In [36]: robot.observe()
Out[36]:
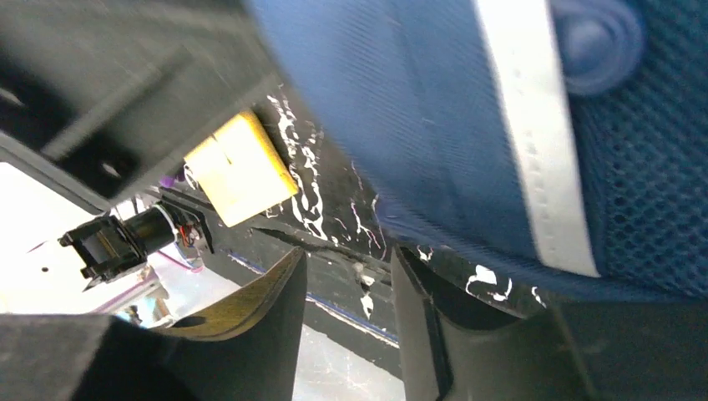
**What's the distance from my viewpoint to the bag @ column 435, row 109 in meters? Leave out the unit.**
0.075

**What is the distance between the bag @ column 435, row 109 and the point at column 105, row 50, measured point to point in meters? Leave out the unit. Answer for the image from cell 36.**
0.087

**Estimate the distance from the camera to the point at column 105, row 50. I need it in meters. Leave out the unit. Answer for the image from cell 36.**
0.094

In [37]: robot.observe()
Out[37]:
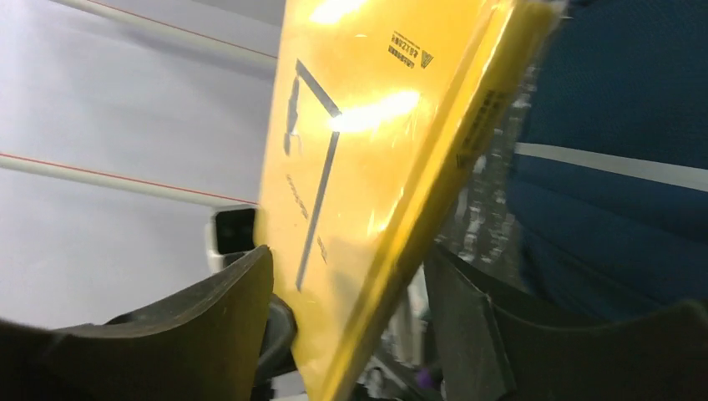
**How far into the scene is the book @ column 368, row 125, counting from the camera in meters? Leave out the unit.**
0.124

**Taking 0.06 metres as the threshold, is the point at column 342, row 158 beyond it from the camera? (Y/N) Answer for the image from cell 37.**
Y

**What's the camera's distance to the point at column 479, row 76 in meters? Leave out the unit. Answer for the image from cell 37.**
0.084

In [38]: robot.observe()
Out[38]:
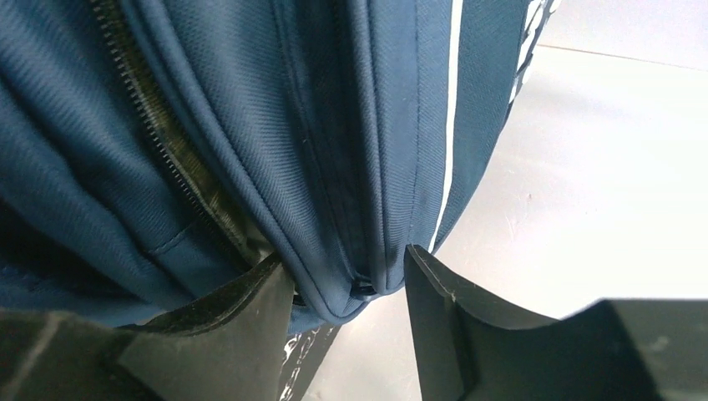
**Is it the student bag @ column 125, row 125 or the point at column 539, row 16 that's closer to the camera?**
student bag @ column 125, row 125

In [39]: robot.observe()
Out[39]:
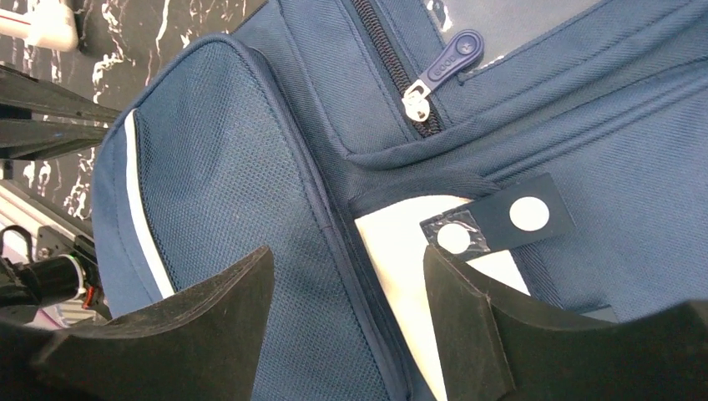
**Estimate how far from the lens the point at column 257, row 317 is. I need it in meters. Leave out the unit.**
0.119

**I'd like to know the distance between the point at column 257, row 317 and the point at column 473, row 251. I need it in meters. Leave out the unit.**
0.093

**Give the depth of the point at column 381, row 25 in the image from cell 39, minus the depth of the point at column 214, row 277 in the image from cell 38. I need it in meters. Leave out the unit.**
0.036

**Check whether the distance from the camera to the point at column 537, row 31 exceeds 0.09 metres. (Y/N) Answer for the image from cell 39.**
Y

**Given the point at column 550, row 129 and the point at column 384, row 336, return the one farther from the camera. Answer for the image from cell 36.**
point at column 384, row 336

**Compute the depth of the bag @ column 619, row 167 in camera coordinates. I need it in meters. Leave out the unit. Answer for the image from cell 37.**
0.192

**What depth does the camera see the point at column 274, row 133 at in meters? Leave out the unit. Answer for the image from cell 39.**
0.172

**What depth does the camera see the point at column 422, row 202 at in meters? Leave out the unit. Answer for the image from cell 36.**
0.092

